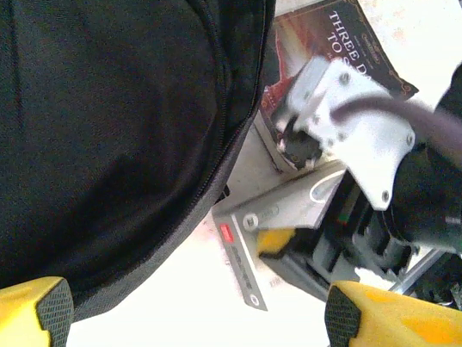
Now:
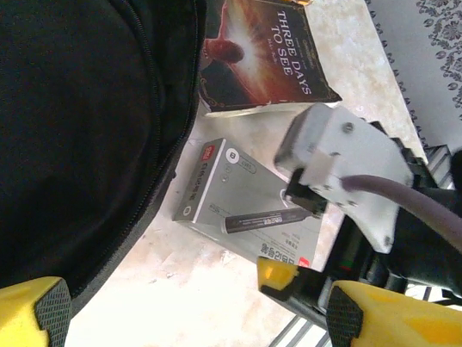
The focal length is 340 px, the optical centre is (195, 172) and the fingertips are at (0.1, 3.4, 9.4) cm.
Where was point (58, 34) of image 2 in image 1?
[132, 20]
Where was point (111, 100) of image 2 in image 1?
[179, 85]
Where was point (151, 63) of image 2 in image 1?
[218, 50]
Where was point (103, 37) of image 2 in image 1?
[172, 25]
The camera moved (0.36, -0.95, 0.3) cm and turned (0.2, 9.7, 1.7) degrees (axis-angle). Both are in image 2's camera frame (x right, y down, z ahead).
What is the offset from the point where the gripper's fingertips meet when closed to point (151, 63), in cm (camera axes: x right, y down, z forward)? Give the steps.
In image 1: (218, 50)
Lens distortion: small
With the camera's turn undone = (218, 50) rotated by (-0.2, -9.7, -1.7) degrees = (157, 51)
Parallax in y = 51 - 63 = -12 px
Pixels from centre = 51 - 172 = -121 px
Depth = (focal length · move down - pixels from centre · move ahead) / parallax = (340 · (-0.95) - (-121) · 0.3) / (-12) = (-323 - (-36.3)) / (-12) = -286.7 / (-12) = 23.9 cm
Right of the camera = (x - centre x) · depth / focal length = (151 - 195) · 23.9 / 340 = -3.1 cm
Down from the camera = (y - centre y) · depth / focal length = (63 - 172) · 23.9 / 340 = -7.7 cm
From the fingertips = (right, down, depth) - fingertips = (-3.1, -7.7, 23.9) - (0.1, 3.4, 9.4) = (-3.2, -11.1, 14.5) cm
Between the fingers? no
